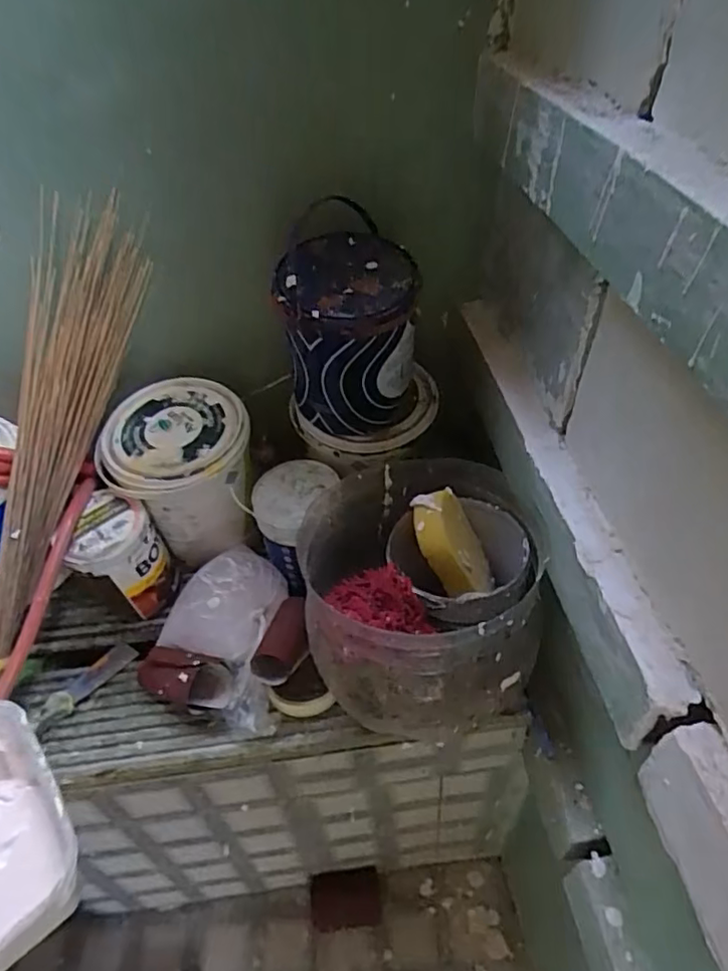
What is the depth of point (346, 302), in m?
0.612
